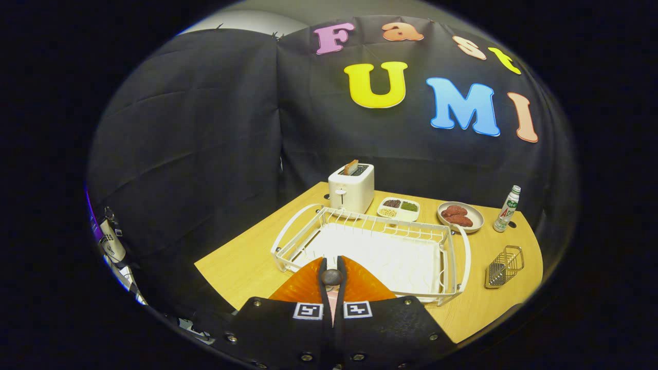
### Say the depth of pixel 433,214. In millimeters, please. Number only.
564

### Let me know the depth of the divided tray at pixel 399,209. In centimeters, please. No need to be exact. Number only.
61

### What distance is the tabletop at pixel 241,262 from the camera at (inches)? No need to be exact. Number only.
14

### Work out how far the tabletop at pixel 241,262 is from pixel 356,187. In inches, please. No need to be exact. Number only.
17

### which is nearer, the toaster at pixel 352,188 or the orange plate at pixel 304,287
orange plate

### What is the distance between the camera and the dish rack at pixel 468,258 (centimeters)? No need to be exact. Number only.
20

